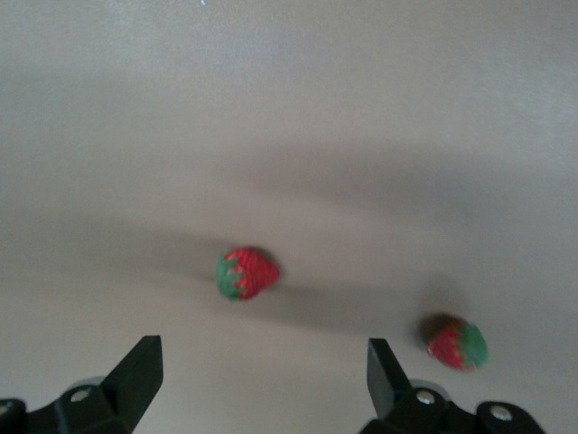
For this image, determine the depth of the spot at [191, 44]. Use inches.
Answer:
7.3in.
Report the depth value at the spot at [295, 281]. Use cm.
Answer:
23.1cm.
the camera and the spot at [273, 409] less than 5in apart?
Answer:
No.
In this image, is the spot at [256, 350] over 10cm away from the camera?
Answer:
Yes.
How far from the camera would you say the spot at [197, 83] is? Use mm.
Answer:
193mm.
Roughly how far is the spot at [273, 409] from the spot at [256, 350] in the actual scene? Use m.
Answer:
0.055m.
